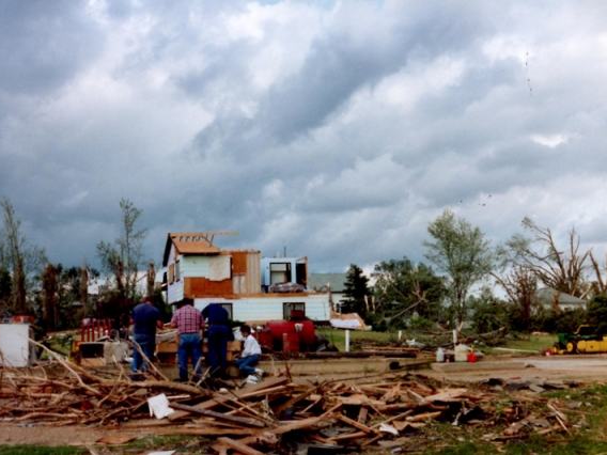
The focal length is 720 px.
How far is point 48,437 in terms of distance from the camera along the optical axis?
10.8 m

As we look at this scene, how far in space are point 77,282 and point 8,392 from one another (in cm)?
4968

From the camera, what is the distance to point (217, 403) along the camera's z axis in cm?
1154

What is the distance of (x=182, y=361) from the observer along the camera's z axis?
580 inches

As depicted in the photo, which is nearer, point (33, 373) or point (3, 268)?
point (33, 373)

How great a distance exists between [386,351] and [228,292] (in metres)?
25.1

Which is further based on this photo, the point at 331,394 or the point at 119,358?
the point at 119,358

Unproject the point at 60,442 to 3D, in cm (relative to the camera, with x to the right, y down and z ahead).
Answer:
(-353, 313, 1040)

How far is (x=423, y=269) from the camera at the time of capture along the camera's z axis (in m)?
47.6

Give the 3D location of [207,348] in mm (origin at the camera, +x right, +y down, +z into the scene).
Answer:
(-2175, 2760, 16279)

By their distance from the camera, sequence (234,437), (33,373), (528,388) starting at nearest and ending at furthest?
(234,437)
(528,388)
(33,373)

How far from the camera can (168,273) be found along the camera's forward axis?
54.8 m

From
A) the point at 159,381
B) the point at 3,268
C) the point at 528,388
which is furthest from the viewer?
the point at 3,268

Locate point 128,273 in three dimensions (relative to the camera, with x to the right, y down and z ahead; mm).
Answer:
(-10765, 2868, 44128)

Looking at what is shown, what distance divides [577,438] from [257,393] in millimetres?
5104

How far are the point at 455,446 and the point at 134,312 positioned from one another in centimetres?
767

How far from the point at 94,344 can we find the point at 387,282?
53.9 meters

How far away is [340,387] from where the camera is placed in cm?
1346

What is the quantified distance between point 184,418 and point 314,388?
233 centimetres

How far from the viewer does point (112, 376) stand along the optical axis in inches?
597

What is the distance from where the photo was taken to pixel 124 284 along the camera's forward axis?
44.1m

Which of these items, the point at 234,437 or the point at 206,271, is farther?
the point at 206,271

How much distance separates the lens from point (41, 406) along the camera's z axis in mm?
12747
